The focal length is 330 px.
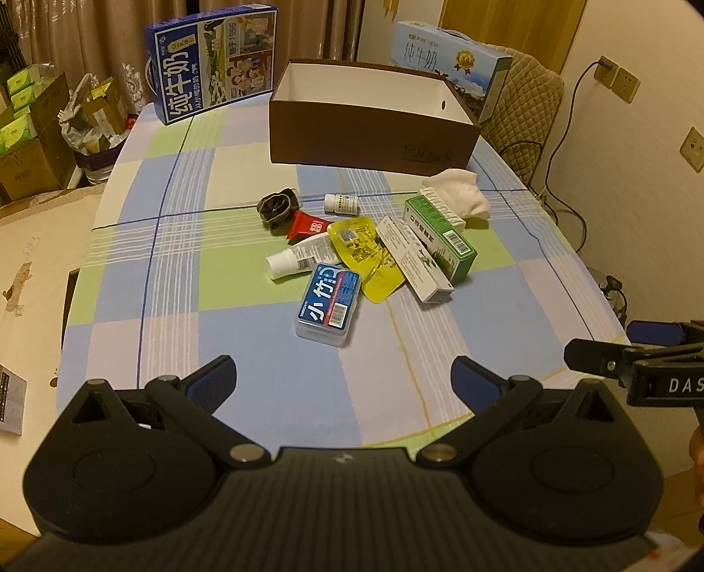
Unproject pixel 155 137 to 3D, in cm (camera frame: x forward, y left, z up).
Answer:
(55.1, 38.9, 29.4)

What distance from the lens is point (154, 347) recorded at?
318mm

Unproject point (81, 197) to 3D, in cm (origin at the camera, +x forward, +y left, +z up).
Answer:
(80.7, 87.5, 27.3)

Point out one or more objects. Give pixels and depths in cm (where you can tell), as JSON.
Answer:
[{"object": "red packet", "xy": [308, 225], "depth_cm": 42.3}, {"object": "white tube", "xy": [299, 258], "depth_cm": 38.4}, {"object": "blue clear case", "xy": [329, 304]}, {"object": "white long carton", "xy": [414, 260], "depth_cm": 38.6}, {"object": "small white bottle", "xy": [341, 203], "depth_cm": 45.6}, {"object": "green box", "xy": [442, 236], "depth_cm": 38.6}]

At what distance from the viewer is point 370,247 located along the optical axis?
402mm

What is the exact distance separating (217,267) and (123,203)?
232 mm

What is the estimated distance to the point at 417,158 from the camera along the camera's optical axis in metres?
0.521

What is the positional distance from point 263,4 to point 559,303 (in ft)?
2.742

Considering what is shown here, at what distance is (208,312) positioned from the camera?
0.355 meters

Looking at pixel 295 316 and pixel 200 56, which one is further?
pixel 200 56

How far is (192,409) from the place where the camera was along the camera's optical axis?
7.5cm

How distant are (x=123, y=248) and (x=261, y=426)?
31.5 centimetres

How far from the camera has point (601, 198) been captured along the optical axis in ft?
2.584

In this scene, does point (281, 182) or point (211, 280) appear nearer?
point (211, 280)

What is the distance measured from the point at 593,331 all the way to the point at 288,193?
0.506m

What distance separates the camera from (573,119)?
805mm

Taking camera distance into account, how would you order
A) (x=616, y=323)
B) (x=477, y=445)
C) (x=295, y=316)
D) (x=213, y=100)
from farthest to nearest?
(x=213, y=100) > (x=616, y=323) > (x=295, y=316) > (x=477, y=445)

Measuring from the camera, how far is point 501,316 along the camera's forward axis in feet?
1.302
